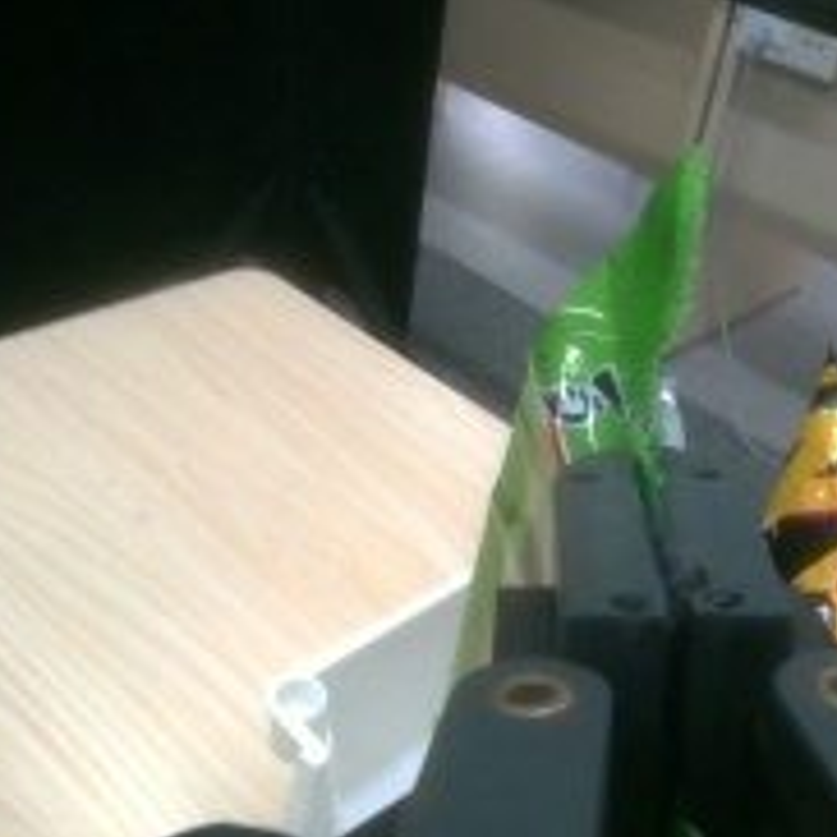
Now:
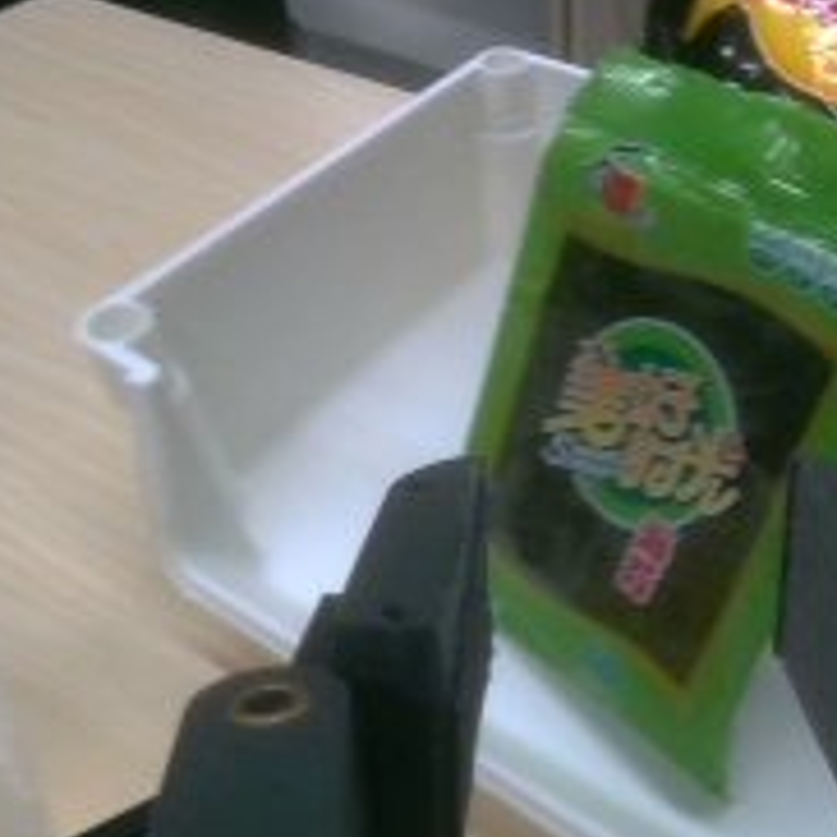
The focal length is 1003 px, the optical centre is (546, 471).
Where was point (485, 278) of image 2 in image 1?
hidden
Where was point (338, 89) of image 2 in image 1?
[472, 422]
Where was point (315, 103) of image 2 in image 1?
[451, 431]
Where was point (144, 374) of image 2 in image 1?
[315, 755]
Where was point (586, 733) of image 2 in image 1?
out of view
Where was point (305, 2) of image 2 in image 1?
[429, 218]
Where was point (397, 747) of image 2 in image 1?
on the gripper
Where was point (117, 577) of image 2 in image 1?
out of view
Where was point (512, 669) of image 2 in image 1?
out of view
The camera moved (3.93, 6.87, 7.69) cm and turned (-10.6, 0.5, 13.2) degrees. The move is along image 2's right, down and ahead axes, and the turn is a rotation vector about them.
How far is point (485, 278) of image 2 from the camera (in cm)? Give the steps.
Match in image 1: hidden, so can't triangulate
Depth ≈ 39.3 cm
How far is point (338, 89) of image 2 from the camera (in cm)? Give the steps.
Match in image 1: (472, 422)
Lens distortion: small
Without the rotation = (472, 422) rotated by (10.6, -0.5, -13.2) degrees = (430, 254)
Disparity in y = 254 - 89 = 165 px
Pixels from centre = 254 - 471 = -217 px
Depth = (focal length × move down - pixels from centre × move ahead) / disparity = (1003 × 6.87 - (-217) × 7.69) / 165 = (6890.61 - (-1668.73)) / 165 = 8559.34 / 165 = 51.9 cm
